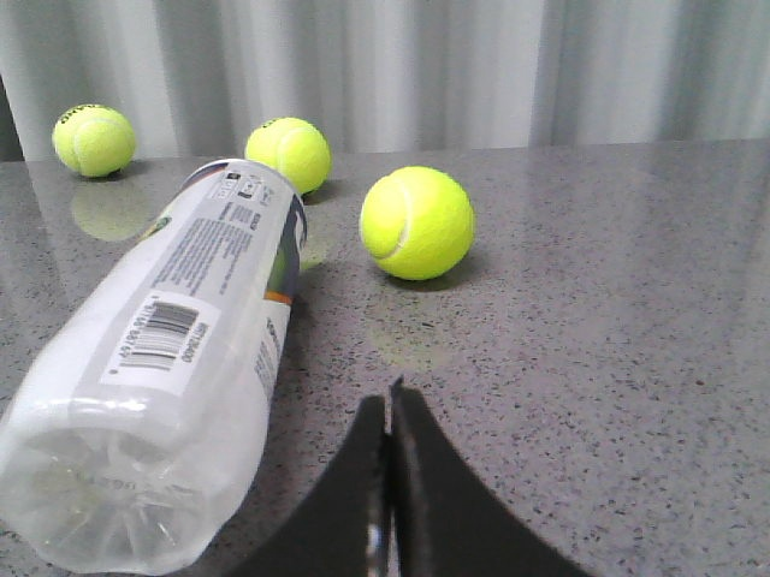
Operator: gripper aperture needed for the ball?
Robot: 67 millimetres.
Operator: The can near (182, 362) from the ball near (418, 221), distance?
Robot: 173 millimetres.
